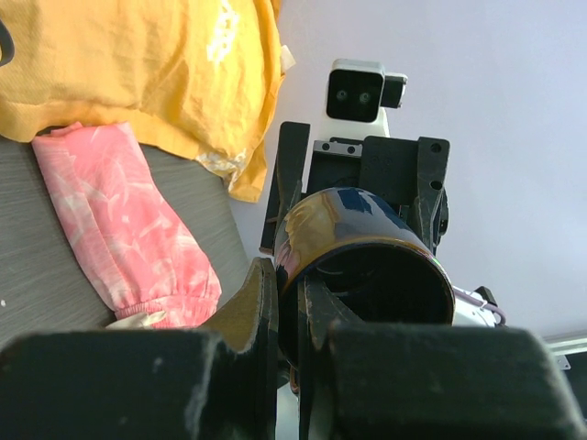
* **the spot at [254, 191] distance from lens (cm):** 81.6
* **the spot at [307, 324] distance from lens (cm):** 8.0
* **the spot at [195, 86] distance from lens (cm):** 52.8
